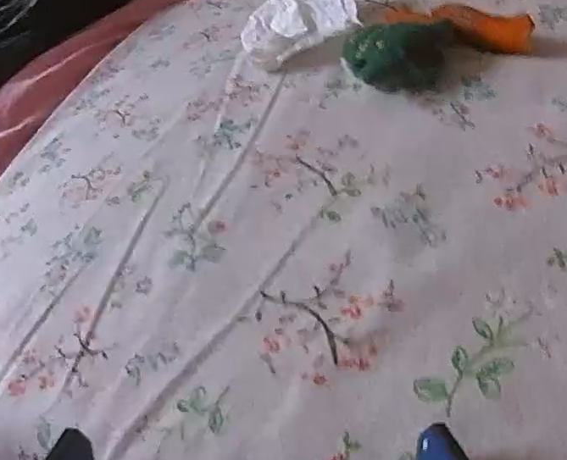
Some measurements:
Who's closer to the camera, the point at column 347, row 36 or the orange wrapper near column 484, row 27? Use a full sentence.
Between the point at column 347, row 36 and the orange wrapper near column 484, row 27, the one that comes first in depth is the orange wrapper near column 484, row 27.
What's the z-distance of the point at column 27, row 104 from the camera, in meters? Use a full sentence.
Relative to the camera, the point at column 27, row 104 sits at a depth of 0.457 m.
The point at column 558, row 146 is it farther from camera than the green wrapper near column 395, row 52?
No.
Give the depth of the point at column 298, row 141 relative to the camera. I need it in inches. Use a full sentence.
Seen from the camera, the point at column 298, row 141 lies at a depth of 10.2 in.
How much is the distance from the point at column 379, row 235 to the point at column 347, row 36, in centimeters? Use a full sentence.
The distance of the point at column 379, row 235 from the point at column 347, row 36 is about 19.8 cm.
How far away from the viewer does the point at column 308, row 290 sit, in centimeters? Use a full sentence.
The point at column 308, row 290 sits 18.1 cm from the camera.
